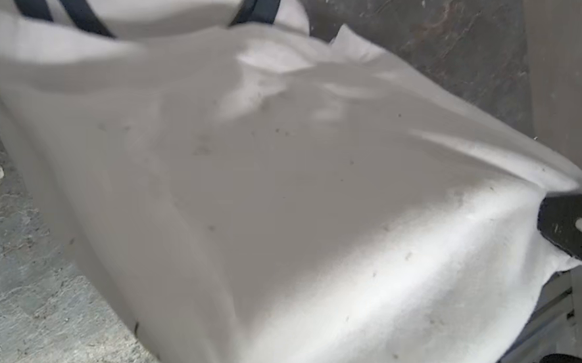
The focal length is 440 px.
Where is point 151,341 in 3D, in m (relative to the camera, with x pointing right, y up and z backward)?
(-0.032, -0.033, -0.096)

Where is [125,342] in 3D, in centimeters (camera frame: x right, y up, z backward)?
(-10.1, -9.1, -25.6)

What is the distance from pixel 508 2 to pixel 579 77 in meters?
0.138

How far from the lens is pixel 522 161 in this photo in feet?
0.757

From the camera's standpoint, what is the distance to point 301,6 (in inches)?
13.90

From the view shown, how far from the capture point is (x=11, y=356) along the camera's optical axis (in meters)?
0.216

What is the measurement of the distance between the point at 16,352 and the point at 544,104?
68.9cm

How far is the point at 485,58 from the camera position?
54.8 cm

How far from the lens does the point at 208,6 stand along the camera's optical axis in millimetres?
293

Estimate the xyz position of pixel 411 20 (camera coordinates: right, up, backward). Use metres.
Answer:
(0.115, 0.150, -0.455)

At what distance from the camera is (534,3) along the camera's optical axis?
0.646m

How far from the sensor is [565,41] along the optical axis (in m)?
0.633

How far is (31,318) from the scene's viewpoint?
0.730 feet

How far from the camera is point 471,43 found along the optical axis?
530mm

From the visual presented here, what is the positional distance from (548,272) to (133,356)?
0.227 m
